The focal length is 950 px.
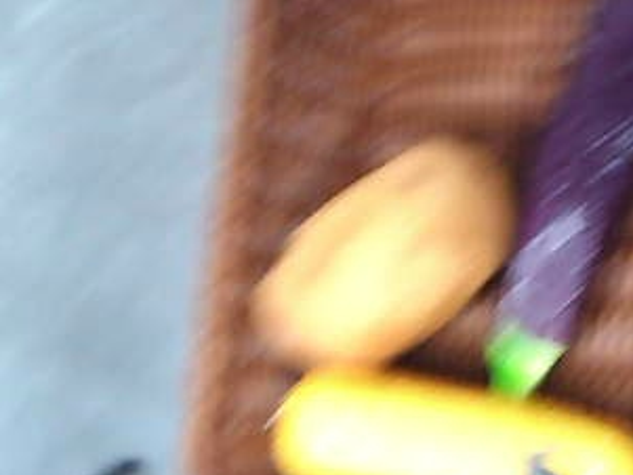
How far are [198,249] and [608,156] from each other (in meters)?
0.197

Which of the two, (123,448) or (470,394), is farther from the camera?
(123,448)

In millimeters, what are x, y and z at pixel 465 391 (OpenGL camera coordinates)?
(51, -53, -321)

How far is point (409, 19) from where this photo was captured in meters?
0.384

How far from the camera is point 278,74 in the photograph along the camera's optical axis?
13.97 inches

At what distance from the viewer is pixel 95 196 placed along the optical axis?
1.523 ft

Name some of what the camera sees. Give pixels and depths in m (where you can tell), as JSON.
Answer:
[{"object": "orange-brown potato", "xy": [388, 251], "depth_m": 0.306}, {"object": "purple eggplant", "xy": [621, 133], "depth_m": 0.301}, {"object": "yellow corn", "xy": [461, 448], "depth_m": 0.307}, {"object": "brown wicker basket", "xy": [295, 217]}]

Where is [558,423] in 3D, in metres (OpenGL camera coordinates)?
(0.079, -0.060, -0.302)

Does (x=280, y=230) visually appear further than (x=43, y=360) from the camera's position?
No

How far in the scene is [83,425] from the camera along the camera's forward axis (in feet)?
1.481

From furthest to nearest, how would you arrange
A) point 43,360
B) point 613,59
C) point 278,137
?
point 43,360, point 278,137, point 613,59

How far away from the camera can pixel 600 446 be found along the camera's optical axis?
11.63 inches

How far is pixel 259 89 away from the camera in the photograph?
35.0cm

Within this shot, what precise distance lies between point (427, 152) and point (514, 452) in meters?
0.103

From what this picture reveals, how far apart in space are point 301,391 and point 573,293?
0.101 metres

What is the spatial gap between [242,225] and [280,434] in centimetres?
8.3

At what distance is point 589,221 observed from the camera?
306 mm

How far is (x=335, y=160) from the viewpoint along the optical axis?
1.232 feet
